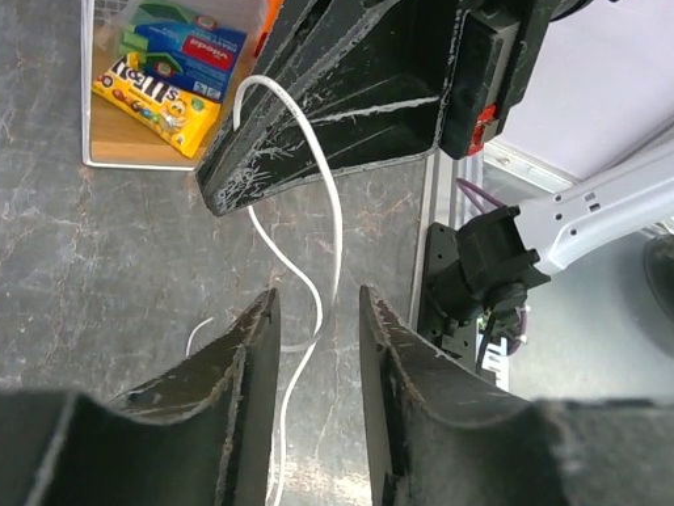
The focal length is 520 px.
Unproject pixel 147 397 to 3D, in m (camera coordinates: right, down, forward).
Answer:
(-0.028, 0.021, 0.075)

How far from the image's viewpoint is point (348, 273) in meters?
0.569

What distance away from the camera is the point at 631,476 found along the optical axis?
31mm

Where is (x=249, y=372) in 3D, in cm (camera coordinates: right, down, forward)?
(-1.5, 2.1, 9.0)

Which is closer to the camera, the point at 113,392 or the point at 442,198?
the point at 113,392

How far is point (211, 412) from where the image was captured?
0.218 ft

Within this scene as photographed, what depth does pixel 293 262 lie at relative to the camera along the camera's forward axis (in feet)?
1.784

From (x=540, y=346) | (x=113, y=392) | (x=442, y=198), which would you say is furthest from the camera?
(x=442, y=198)

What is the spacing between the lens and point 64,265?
17.74 inches

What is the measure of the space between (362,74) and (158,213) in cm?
40.3

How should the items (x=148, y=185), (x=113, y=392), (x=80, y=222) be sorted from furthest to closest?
(x=148, y=185)
(x=80, y=222)
(x=113, y=392)

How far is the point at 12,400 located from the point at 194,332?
45.5 cm

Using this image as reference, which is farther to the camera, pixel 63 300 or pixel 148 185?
pixel 148 185

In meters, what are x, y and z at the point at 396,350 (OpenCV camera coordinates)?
(0.011, 0.019, 0.099)

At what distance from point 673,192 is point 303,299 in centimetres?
33.9

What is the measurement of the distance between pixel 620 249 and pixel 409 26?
757 mm

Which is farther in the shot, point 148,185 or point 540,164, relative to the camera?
point 540,164

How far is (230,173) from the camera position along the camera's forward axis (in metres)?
0.153

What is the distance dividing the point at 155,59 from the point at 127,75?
0.125ft

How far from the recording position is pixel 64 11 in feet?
1.910

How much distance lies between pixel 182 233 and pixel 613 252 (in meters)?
0.627

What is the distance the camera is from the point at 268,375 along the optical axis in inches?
4.42

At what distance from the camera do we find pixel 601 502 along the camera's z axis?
3.0 cm
